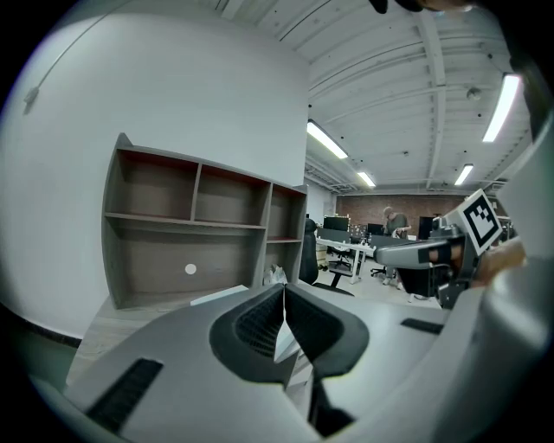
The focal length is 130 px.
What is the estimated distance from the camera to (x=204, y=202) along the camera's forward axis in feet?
1.770

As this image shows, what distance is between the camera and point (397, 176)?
10.807 feet

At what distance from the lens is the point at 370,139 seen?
2.112 metres

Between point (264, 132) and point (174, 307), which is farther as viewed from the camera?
point (264, 132)

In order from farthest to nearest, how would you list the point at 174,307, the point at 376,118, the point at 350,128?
the point at 350,128, the point at 376,118, the point at 174,307

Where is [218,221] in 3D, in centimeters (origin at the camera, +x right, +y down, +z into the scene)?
(-28.3, -0.1, 58.4)

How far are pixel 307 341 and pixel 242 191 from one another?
0.655 meters

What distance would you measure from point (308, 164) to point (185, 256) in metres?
3.894

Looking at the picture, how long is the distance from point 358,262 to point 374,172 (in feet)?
9.449

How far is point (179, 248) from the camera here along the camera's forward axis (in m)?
0.483

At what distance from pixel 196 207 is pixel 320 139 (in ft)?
6.914

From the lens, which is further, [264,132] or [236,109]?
[264,132]

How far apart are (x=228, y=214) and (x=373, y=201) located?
18.913 feet

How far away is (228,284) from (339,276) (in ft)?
3.645

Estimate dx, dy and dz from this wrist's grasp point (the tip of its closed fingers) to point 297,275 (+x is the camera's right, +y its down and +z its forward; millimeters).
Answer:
(106, 277, 647)

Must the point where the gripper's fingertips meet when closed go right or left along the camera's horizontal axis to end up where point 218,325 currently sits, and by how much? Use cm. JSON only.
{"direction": "left", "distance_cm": 3.6}

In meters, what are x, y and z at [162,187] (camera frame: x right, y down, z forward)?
(-0.475, -0.140, 0.422)

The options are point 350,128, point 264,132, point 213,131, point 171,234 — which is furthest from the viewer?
point 350,128

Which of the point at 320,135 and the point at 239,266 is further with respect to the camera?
the point at 320,135

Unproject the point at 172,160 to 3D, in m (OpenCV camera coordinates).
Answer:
(-0.374, -0.215, 0.362)

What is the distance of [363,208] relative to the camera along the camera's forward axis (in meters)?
4.853

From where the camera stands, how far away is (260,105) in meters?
0.646

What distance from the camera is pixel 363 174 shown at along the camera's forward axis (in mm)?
3063

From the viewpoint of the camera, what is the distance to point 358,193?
4891 mm

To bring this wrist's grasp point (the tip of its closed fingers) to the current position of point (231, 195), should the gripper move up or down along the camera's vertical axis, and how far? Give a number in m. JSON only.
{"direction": "up", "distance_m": 0.183}

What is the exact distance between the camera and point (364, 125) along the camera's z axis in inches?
69.72

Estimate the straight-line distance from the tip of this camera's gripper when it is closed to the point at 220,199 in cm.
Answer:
57.2
